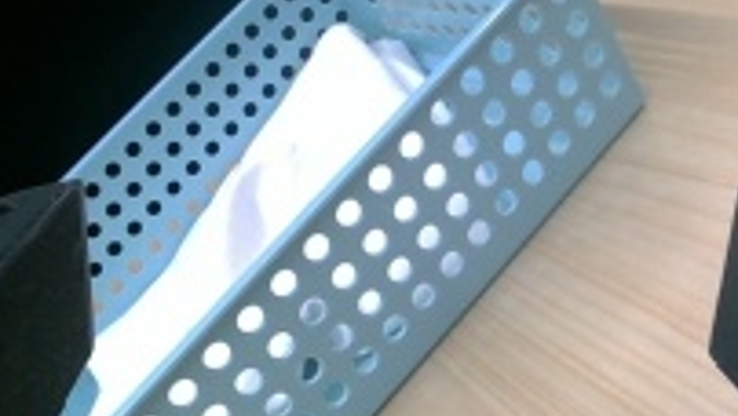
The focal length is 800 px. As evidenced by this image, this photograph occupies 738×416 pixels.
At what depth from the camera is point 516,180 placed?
291 mm

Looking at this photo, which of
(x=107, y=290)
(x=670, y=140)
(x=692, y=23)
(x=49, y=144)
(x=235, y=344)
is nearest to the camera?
(x=235, y=344)

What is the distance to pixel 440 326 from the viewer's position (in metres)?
0.293

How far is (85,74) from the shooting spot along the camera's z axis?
96.5 centimetres

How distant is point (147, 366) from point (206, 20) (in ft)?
2.366

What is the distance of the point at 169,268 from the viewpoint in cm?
43.2

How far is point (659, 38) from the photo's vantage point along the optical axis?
0.343m

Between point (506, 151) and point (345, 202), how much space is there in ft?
0.218

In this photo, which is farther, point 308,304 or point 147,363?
point 147,363

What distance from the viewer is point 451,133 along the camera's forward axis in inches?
10.52

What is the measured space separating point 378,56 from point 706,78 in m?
0.164

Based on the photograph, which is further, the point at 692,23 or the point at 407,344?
the point at 692,23

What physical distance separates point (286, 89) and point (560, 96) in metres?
0.195

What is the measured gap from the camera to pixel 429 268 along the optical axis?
0.281m

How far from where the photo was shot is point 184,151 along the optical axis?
16.81 inches

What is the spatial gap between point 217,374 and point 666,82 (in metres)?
0.208

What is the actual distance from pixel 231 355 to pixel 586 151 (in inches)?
6.06

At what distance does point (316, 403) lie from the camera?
27.3cm

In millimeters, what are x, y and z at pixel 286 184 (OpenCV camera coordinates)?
(-37, -11, 352)

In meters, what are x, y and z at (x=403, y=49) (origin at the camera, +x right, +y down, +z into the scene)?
(0.019, -0.088, 0.437)

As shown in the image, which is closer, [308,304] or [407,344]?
[308,304]

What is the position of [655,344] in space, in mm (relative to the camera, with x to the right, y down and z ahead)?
(86, 41, 247)

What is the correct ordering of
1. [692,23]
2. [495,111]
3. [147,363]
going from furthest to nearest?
[147,363] → [692,23] → [495,111]
